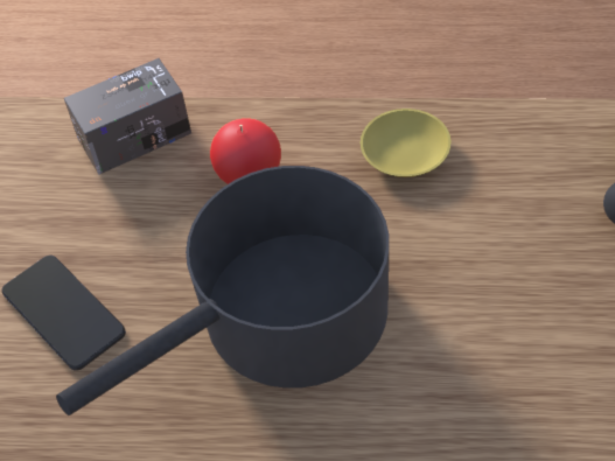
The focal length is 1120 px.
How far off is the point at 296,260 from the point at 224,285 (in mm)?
83

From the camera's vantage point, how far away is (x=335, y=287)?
1.200 metres

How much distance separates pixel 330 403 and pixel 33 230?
0.410 m

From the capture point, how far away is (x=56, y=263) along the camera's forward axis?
1241 millimetres

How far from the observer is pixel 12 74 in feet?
7.933

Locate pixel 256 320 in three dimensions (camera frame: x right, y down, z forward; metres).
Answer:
(-0.054, 0.094, 1.182)

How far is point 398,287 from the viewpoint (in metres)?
1.199

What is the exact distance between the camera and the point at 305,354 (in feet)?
3.545

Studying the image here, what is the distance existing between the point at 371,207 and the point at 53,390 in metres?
0.376

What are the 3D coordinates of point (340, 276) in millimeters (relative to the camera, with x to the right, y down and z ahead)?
(35, 49, 1209)

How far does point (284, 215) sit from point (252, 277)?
0.246 ft

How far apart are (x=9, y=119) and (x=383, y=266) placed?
568 mm

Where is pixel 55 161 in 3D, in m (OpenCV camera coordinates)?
(-0.301, -0.082, 1.344)

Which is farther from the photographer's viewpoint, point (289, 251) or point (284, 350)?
point (289, 251)

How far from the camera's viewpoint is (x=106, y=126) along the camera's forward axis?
1.277 metres

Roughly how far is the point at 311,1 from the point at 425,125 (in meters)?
1.237

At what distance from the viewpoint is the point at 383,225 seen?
3.647ft

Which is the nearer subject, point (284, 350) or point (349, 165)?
point (284, 350)

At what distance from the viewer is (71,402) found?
980 mm

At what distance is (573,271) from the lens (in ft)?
3.922
